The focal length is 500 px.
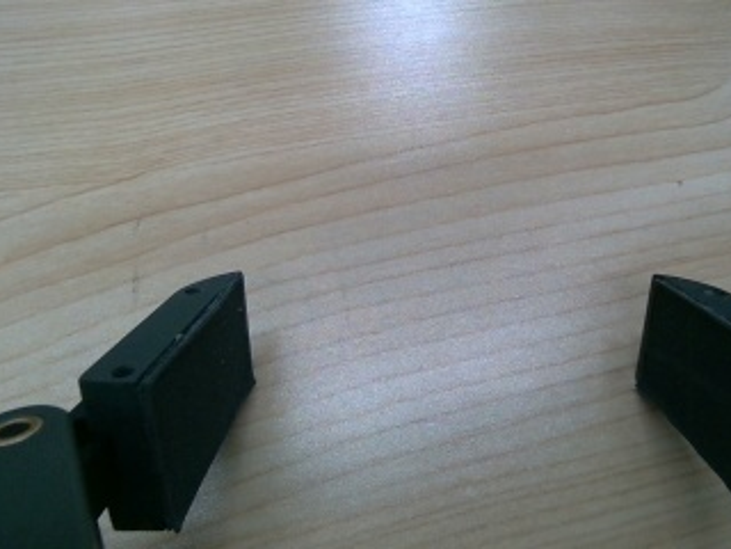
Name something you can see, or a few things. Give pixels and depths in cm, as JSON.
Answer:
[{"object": "worktop", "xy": [398, 172], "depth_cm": 12.7}]

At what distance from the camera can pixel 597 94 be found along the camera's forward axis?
0.137m

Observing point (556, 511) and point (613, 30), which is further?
point (613, 30)

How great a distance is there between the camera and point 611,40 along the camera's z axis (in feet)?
0.485

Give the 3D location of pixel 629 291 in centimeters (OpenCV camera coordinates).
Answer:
(6.0, 0.4, 10.8)

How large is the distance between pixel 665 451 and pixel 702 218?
5.9 cm

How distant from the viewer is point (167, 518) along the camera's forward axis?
0.067m

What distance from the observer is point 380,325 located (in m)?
0.108

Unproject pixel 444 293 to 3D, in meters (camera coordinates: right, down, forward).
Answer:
(0.018, 0.004, 0.111)

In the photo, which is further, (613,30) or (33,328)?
(613,30)

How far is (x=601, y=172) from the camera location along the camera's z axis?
0.407 ft

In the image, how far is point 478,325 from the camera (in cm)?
10.7

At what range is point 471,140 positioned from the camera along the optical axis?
131mm

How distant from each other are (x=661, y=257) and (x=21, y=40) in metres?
0.194

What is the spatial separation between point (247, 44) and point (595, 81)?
0.344ft

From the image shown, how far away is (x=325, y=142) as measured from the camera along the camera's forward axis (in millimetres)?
133

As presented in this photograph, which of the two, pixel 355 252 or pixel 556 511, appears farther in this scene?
pixel 355 252
